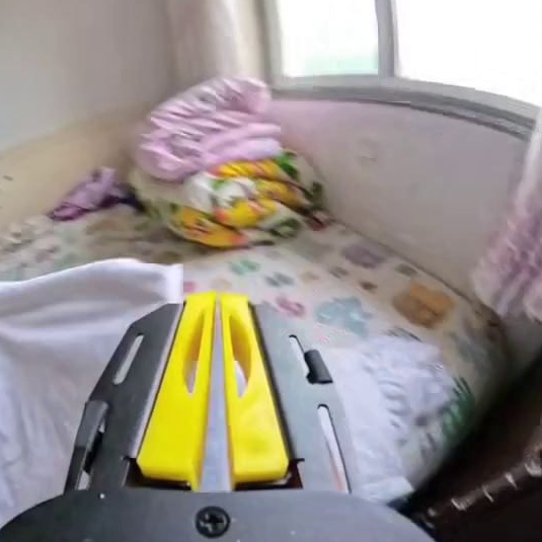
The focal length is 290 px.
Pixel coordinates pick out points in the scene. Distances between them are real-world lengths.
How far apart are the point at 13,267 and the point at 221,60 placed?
6.732ft

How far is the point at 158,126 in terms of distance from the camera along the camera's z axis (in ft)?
3.569

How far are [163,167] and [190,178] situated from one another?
0.131 meters

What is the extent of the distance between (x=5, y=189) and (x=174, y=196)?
1981 millimetres

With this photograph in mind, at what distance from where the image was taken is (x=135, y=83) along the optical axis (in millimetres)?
2173

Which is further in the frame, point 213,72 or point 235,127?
point 213,72

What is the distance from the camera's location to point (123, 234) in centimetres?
172.3

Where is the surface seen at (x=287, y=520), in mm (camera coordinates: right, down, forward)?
(5, 46, 41)

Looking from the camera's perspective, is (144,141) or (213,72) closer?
(144,141)

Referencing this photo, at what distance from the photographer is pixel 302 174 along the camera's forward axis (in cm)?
139.1

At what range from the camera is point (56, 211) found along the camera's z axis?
6.750 feet

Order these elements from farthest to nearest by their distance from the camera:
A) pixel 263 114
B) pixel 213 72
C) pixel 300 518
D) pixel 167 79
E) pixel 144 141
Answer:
pixel 167 79 > pixel 213 72 > pixel 263 114 > pixel 144 141 > pixel 300 518

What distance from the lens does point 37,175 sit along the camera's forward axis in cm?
193.8

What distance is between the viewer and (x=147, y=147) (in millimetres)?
1092

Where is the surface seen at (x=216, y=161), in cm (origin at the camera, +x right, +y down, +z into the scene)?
(-22.9, -49.1, 122.0)

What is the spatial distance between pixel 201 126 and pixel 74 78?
1864 millimetres

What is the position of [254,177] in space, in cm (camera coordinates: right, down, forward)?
(-6.7, -43.5, 131.0)

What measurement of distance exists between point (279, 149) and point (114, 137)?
6.037 ft

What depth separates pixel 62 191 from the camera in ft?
6.910

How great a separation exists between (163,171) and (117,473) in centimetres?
126.2

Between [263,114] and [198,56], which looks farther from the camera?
[198,56]

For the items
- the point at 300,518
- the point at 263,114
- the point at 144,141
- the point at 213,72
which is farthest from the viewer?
the point at 213,72

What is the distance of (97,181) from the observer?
7.019 ft
